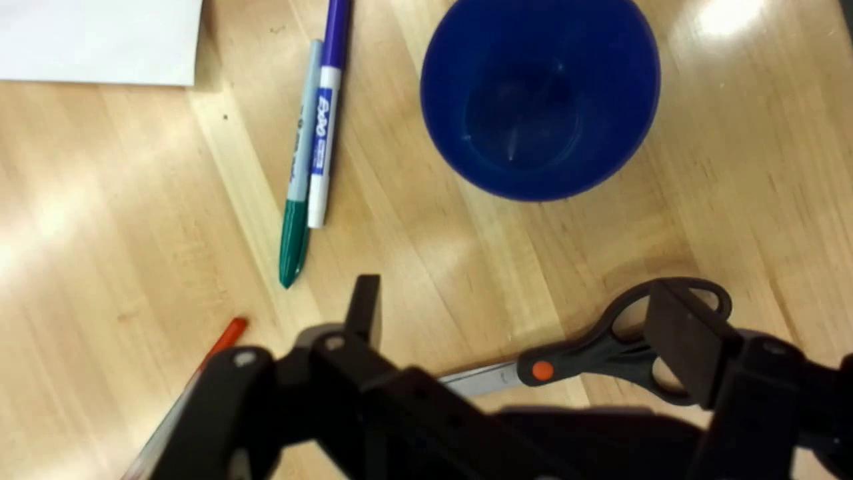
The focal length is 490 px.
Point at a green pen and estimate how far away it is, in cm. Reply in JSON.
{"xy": [294, 229], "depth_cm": 28.0}
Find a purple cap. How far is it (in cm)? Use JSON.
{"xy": [333, 25], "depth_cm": 26.1}
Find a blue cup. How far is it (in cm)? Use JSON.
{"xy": [540, 75], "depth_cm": 25.7}
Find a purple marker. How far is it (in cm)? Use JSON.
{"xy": [321, 184], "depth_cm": 27.4}
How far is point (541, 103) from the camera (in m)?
0.26
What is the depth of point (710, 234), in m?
0.26
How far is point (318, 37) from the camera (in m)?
0.27
